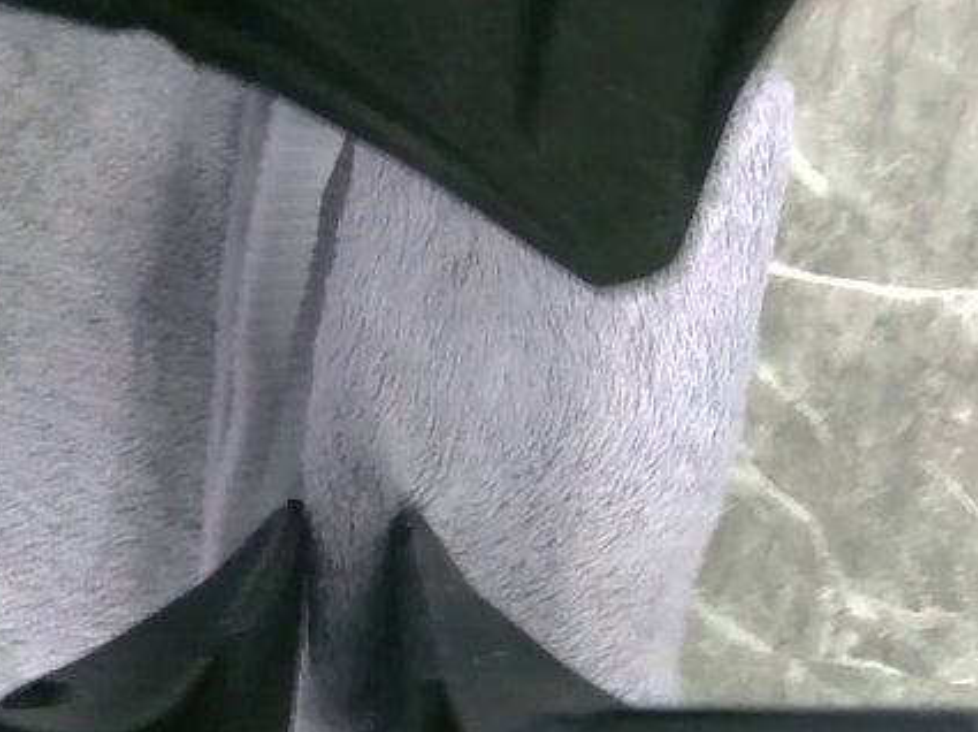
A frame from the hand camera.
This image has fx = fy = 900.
How far are you from the plain grey terry towel located at (49, 300)? Measure from the fingertips. Round it. Tell me briefly.
6 cm from the fingertips.
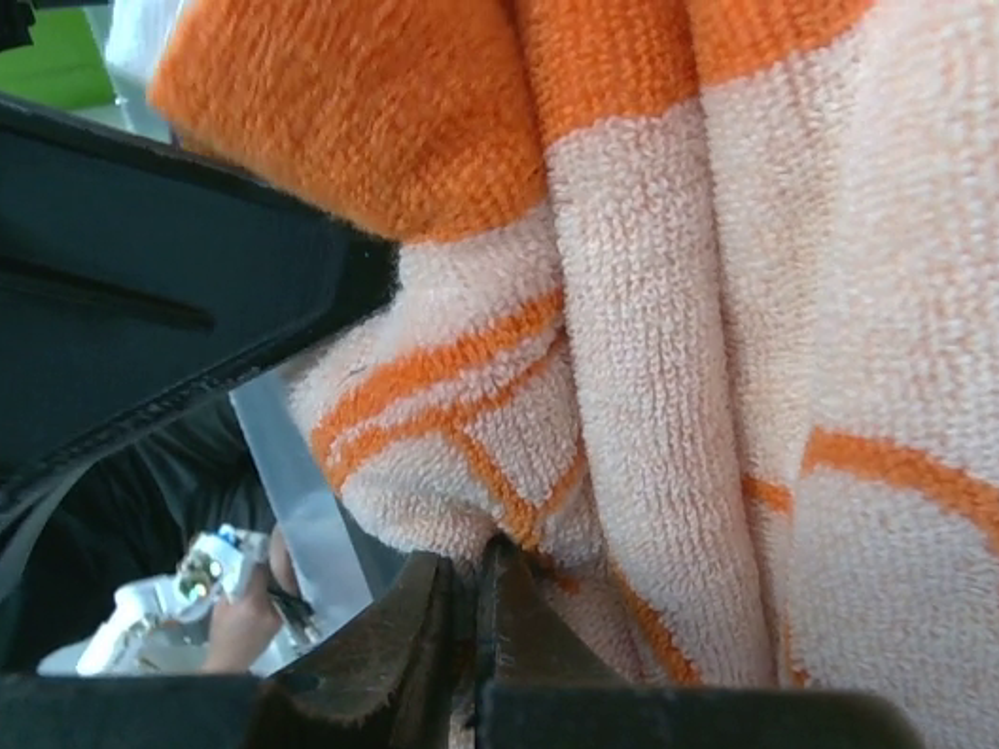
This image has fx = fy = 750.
How far are you from the towel located at (733, 335)? Measure from the fingertips. Round it. Tell me briefly.
7 cm from the fingertips.
